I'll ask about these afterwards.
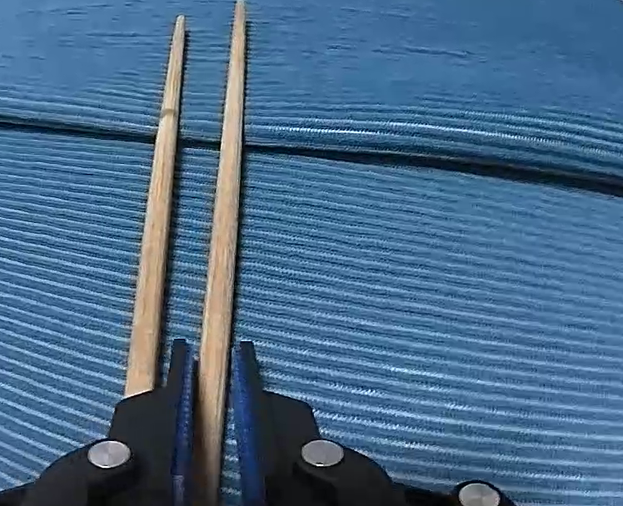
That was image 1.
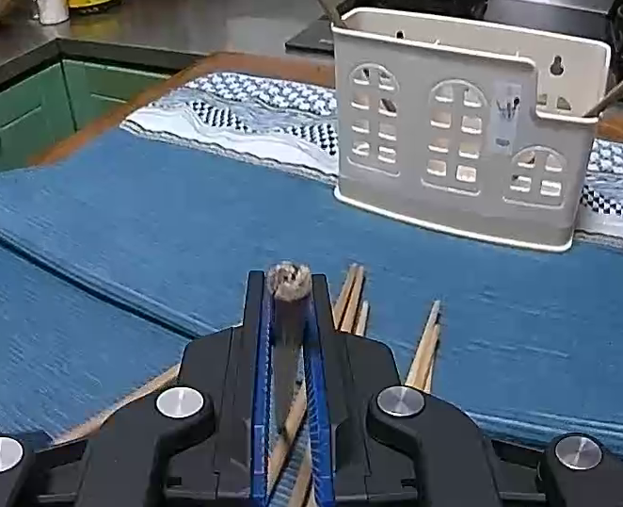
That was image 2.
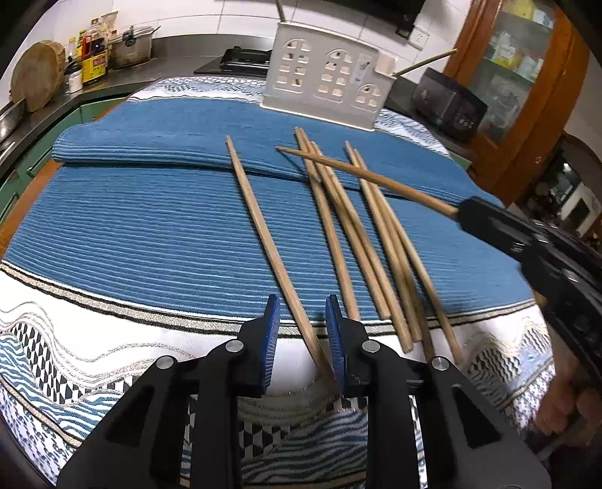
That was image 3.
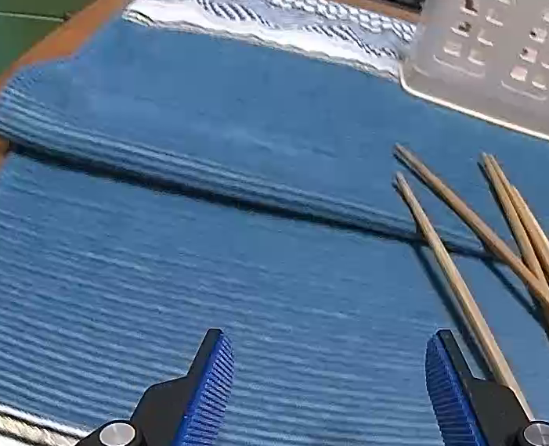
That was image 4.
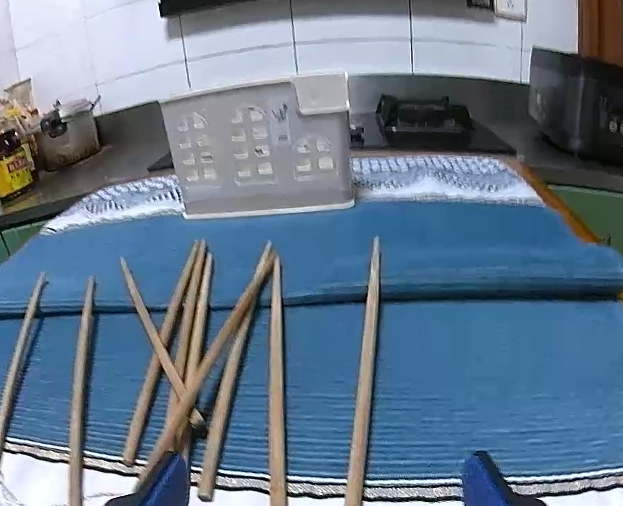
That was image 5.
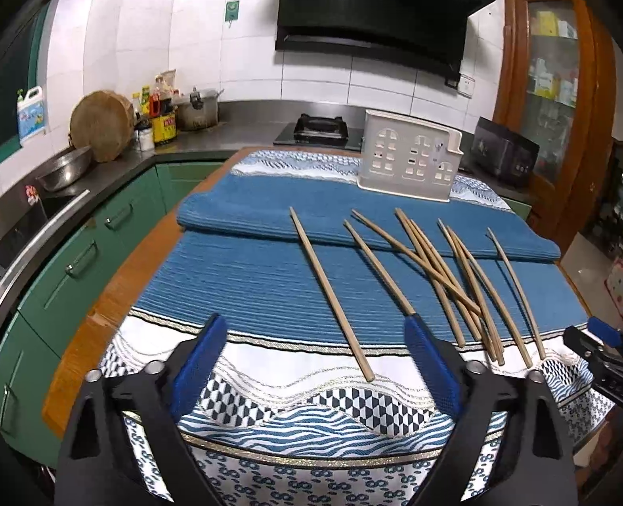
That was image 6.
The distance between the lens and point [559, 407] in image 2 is 29.5 centimetres.
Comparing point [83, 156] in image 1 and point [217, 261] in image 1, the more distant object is point [83, 156] in image 1.
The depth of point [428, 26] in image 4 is 34.9 centimetres.
